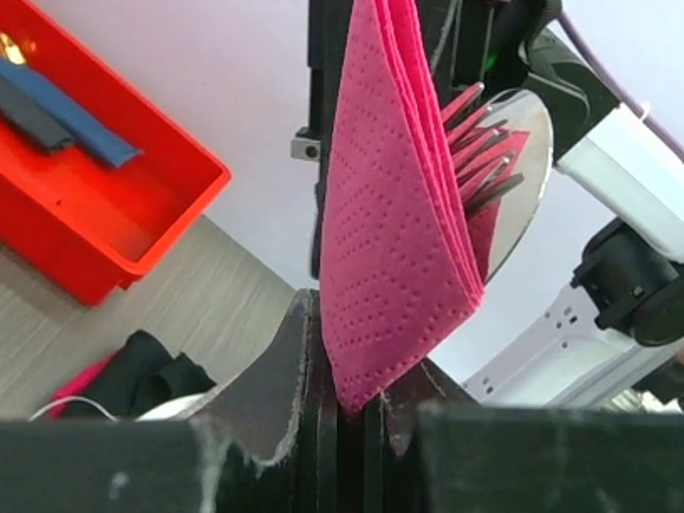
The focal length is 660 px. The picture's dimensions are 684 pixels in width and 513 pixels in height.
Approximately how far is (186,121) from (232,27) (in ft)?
0.47

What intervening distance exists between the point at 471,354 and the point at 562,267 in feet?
0.63

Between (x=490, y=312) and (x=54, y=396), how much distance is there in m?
0.61

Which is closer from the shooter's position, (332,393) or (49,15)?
(332,393)

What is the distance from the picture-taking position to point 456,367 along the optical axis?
1.01 m

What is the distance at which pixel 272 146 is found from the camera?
0.89 m

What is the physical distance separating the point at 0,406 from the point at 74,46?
470 mm

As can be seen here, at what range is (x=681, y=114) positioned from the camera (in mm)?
790

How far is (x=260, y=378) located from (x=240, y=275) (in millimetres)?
767

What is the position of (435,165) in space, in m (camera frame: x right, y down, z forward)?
(0.012, -0.011, 0.081)

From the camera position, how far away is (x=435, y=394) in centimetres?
8.8

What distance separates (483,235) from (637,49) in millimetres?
793

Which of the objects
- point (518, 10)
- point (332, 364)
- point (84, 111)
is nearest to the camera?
point (332, 364)

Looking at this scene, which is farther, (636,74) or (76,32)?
(76,32)

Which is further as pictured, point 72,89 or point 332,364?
point 72,89

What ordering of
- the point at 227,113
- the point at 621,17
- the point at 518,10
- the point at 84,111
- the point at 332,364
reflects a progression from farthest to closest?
the point at 227,113 → the point at 84,111 → the point at 621,17 → the point at 518,10 → the point at 332,364

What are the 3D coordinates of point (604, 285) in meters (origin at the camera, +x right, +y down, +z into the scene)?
(0.222, 0.025, 0.551)

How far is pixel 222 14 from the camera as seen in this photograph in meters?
0.82

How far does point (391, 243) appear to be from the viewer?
0.275 feet

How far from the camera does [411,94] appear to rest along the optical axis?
0.274 feet

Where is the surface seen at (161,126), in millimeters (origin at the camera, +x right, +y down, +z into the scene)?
(-225, -163, 824)

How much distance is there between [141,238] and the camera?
75.7 cm

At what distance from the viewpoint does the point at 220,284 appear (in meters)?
0.81
